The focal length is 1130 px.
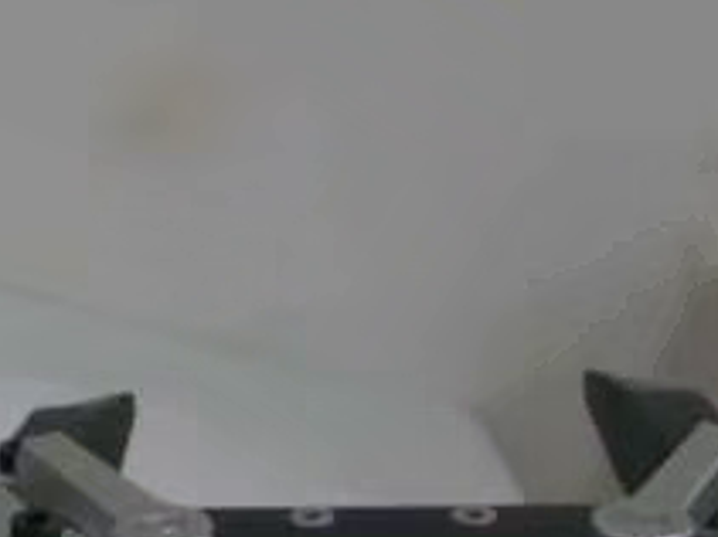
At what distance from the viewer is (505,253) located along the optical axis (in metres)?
0.773

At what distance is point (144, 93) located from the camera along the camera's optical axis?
0.714 meters

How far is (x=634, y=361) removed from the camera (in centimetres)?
80.4

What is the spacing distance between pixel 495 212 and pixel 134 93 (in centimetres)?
25.4

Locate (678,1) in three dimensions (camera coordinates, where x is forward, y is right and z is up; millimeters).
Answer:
(749, 215, 180)

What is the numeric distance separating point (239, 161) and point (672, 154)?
29.5cm

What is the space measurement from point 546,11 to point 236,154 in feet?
0.742

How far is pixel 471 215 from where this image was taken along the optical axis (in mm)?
764

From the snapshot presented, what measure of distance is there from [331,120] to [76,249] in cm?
18.8

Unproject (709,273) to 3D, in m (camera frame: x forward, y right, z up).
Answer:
(0.798, 0.244, -0.002)

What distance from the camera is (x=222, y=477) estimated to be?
0.550m

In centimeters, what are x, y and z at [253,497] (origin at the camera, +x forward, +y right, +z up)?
(54.1, -5.0, -10.7)

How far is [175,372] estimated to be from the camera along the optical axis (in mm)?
687

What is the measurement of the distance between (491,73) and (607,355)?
215mm

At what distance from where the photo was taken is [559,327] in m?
0.791

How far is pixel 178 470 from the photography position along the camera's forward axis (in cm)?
53.6

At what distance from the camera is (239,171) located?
735 millimetres
